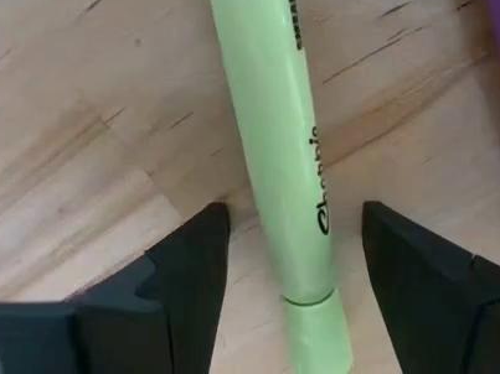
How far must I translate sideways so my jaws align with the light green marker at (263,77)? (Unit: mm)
Left by 10 mm.
